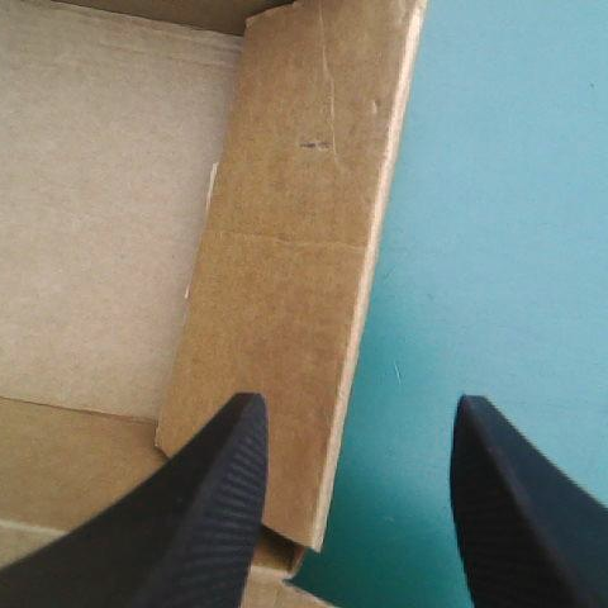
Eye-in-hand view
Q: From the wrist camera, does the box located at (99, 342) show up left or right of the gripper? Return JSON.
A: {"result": "left"}
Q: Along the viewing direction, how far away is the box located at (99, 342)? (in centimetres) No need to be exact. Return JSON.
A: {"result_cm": 27}
